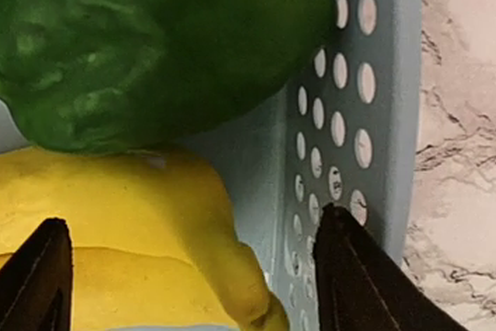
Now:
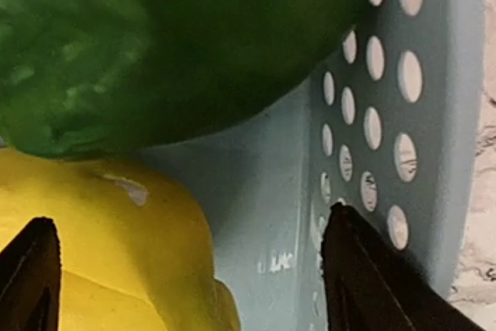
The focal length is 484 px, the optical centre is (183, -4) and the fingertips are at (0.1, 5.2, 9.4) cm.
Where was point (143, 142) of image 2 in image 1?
[152, 137]
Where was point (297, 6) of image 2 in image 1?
[280, 27]
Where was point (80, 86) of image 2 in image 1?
[101, 89]
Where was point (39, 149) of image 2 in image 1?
[62, 144]
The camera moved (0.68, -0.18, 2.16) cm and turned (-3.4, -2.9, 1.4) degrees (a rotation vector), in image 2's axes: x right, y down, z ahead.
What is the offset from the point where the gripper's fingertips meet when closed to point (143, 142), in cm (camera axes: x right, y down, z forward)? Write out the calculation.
In image 1: (152, 137)
Lens distortion: small
With the camera's turn undone = (152, 137) rotated by (3.4, 2.9, -1.4) degrees = (180, 107)
Disparity in x = 180 - 143 = 37 px
Pixels from centre = 180 - 183 = -3 px
Depth = (focal length · move right - pixels from centre · move ahead) / disparity = (484 · 0.68 - (-3) · 2.16) / 37 = (329.12 - (-6.48)) / 37 = 335.6 / 37 = 9.1 cm
Right of the camera = (x - centre x) · depth / focal length = (143 - 183) · 9.1 / 484 = -0.8 cm
Down from the camera = (y - centre y) · depth / focal length = (142 - (-4)) · 9.1 / 484 = 2.7 cm
Offset = (right, down, depth) - fingertips = (-0.8, 2.7, 9.1) - (0.1, 5.2, 9.4) = (-0.9, -2.5, -0.3) cm
Between the fingers? no
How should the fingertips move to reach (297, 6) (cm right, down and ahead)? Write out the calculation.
In image 1: (280, 27)
Lens distortion: small
With the camera's turn undone = (280, 27) rotated by (3.4, 2.9, -1.4) degrees = (306, -4)
Disparity in y = -4 - 6 = -10 px
Pixels from centre = -4 - (-4) = 0 px
Depth = (focal length · move down - pixels from centre · move ahead) / disparity = (484 · (-0.18) - 0 · 2.16) / (-10) = (-87.12 - 0) / (-10) = -87.12 / (-10) = 8.7 cm
Right of the camera = (x - centre x) · depth / focal length = (297 - 183) · 8.7 / 484 = 2.0 cm
Down from the camera = (y - centre y) · depth / focal length = (6 - (-4)) · 8.7 / 484 = 0.2 cm
Offset = (right, down, depth) - fingertips = (2.0, 0.2, 8.7) - (0.1, 5.2, 9.4) = (1.9, -5.0, -0.7) cm
Between the fingers? no
